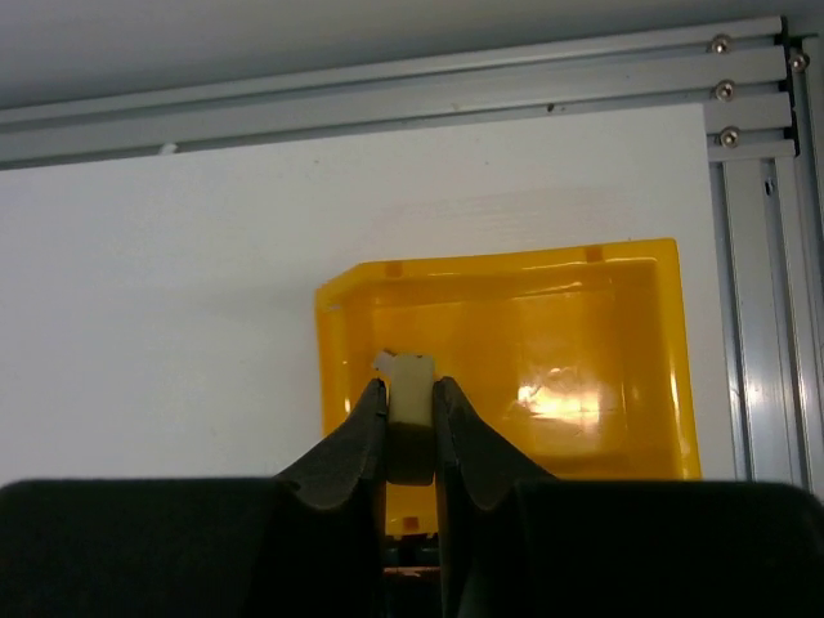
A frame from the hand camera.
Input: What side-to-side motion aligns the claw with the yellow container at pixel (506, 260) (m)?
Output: right by 0.042
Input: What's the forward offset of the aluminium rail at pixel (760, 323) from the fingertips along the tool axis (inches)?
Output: 4.0
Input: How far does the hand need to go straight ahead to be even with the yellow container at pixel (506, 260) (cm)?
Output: 8.5
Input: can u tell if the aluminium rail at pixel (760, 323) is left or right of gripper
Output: right
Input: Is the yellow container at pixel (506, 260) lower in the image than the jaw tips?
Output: no
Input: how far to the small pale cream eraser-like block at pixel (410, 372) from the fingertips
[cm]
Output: 1.2
